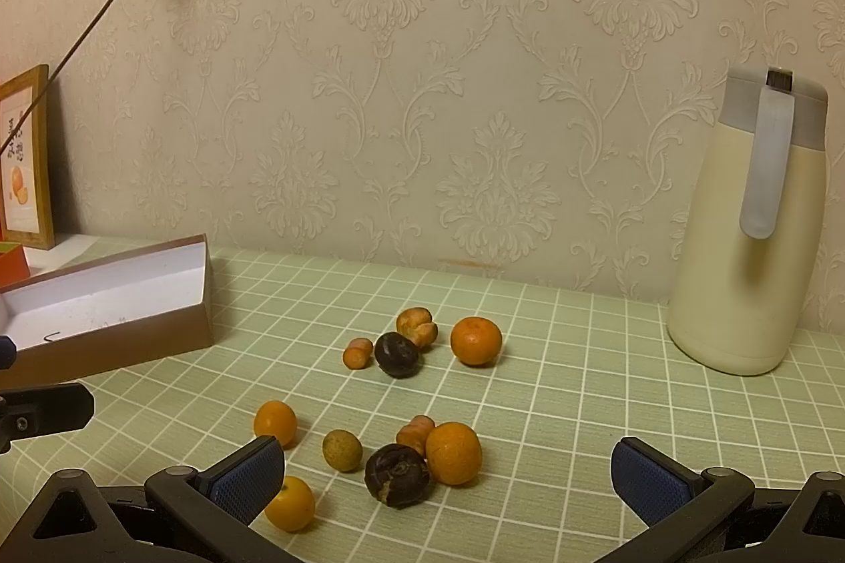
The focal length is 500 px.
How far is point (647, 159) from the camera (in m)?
0.48
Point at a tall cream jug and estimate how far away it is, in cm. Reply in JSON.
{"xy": [748, 319], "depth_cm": 37.8}
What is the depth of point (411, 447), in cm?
31.8
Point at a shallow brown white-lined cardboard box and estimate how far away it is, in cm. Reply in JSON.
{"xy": [55, 325], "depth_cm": 48.7}
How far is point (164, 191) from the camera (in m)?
0.68
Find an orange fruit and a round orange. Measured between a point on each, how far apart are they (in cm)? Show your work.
Orange fruit: pixel (455, 454), depth ≈ 30.2 cm
Round orange: pixel (273, 421), depth ≈ 33.6 cm
Gap in the image plane ≈ 12.8 cm
Depth gap = 33.6 - 30.2 = 3.4 cm
Total distance = √(gap in the image plane² + depth gap²) = √(12.8² + 3.4²) = 13.2 cm
